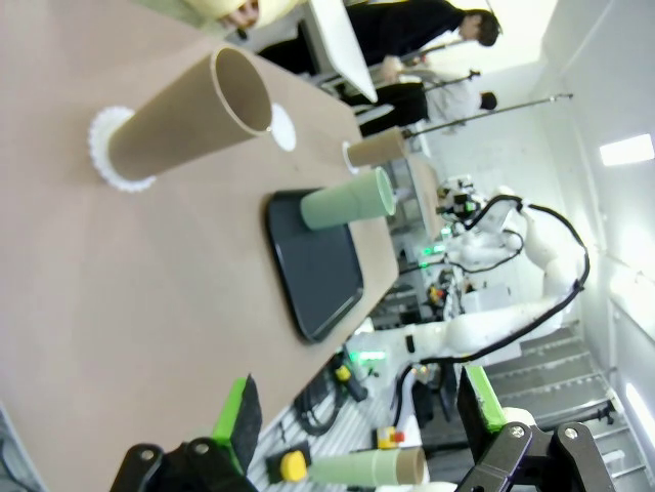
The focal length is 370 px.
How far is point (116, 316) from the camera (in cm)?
30.2
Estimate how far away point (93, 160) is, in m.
0.307
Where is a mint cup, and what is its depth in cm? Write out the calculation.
Position in the image: (362, 199)
Endpoints: (301, 208), (392, 190)
Span in the image = √((392 − 301)² + (208 − 190)²) = 93 px
True span ≈ 17.4 cm
Depth = focal length × true span ÷ span in the image = 370 × 17.4 ÷ 93 = 69.2 cm
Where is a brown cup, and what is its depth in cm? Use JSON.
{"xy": [215, 108], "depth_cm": 26.3}
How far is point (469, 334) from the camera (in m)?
0.967
